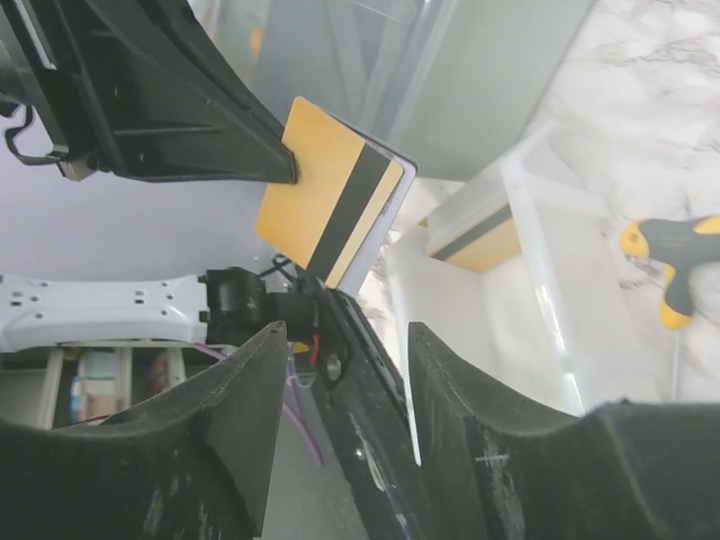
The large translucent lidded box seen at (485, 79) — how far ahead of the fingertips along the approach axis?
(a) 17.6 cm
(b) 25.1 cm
(a) 17.6 cm
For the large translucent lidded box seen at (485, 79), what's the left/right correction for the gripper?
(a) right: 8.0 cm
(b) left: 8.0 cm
(a) right: 8.0 cm
